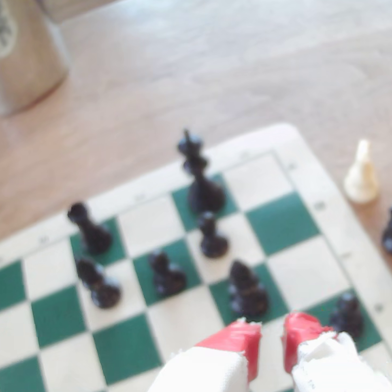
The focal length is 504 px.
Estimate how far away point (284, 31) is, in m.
0.371
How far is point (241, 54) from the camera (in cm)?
36.1
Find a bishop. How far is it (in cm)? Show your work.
Pixel: (246, 290)
Edges: (230, 292), (263, 288)
Apparent size = √((263 − 230)² + (292 − 288)²) = 33 px
True size ≈ 1.6 cm
Depth = focal length × true size ÷ apparent size = 504 × 1.6 ÷ 33 = 24.4 cm
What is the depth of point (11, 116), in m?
0.367
